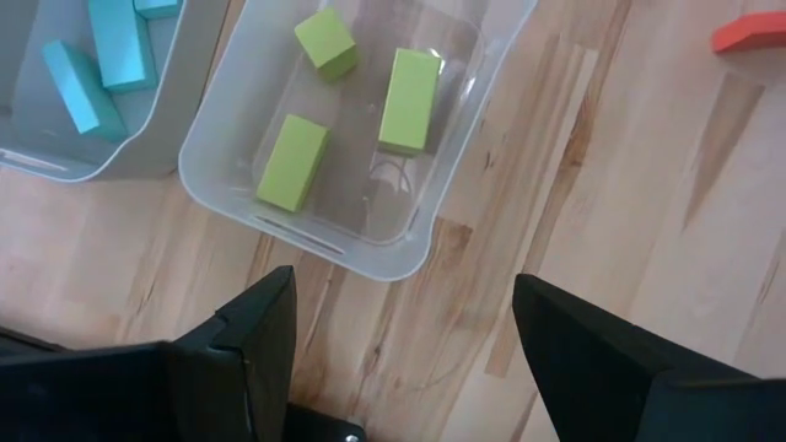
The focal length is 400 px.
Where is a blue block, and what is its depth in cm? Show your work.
Location: (96, 118)
Edges: (64, 101), (100, 84)
Apparent size = √((100 − 64)² + (101 − 84)²) = 40 px
True size ≈ 2.4 cm
Distance = focal length × true size ÷ apparent size = 400 × 2.4 ÷ 40 = 24.0 cm
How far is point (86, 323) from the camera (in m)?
0.29
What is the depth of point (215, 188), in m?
0.25
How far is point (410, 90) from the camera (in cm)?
25.3
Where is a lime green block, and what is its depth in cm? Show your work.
Location: (299, 149)
Edges: (276, 204), (310, 121)
Apparent size = √((310 − 276)² + (204 − 121)²) = 90 px
True size ≈ 6.0 cm
Distance = focal length × true size ÷ apparent size = 400 × 6.0 ÷ 90 = 26.7 cm
